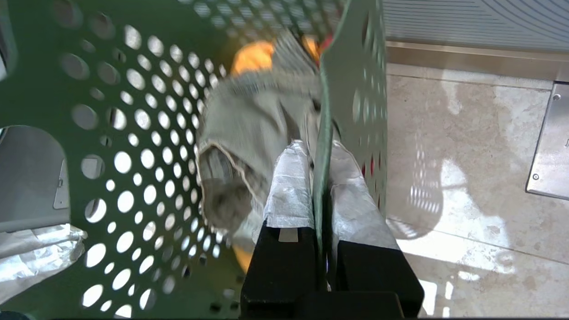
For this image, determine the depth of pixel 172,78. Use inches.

11.4

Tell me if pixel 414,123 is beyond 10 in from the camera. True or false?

true

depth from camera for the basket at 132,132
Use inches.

10.2

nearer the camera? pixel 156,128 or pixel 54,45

pixel 54,45

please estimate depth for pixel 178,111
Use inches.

11.9

